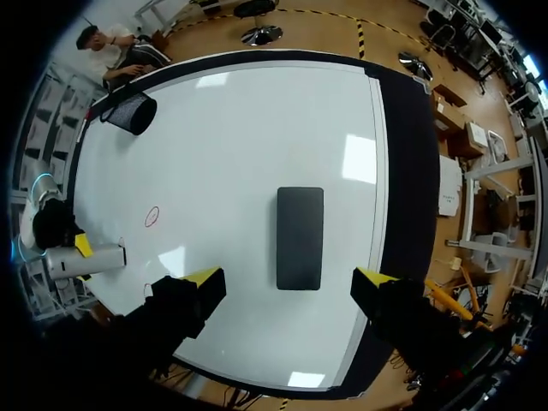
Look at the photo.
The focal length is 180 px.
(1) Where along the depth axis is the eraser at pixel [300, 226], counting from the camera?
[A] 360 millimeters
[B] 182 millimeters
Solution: B
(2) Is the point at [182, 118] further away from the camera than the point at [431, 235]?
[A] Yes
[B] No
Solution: A
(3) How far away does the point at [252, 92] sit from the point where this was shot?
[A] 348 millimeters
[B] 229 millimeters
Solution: B
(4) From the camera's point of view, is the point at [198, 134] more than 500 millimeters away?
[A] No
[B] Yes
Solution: A
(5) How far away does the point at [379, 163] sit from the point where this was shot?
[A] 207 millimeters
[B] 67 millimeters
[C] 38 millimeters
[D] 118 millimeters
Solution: A
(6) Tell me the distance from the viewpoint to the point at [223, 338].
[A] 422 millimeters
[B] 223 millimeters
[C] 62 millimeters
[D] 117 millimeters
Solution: B
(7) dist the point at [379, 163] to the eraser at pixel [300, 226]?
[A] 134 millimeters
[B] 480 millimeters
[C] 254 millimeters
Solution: A
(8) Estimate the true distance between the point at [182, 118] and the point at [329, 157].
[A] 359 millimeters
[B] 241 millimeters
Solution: B
